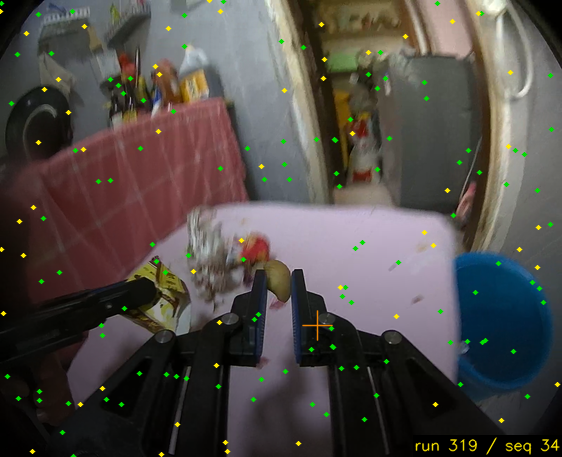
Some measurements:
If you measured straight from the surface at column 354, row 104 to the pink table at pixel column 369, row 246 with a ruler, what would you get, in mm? 1508 millimetres
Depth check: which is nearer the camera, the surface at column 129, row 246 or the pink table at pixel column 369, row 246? the pink table at pixel column 369, row 246
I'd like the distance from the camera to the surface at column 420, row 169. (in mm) 870 millimetres
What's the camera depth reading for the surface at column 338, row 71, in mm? 1297 millimetres
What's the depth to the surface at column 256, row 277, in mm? 113 millimetres
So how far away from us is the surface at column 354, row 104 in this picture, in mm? 1347 millimetres
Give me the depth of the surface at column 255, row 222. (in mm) 357 millimetres
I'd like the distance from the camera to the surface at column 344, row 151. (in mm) 1483 millimetres
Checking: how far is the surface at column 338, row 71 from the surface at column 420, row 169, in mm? 1011 millimetres
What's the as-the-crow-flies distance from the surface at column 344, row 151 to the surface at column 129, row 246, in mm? 1498 millimetres
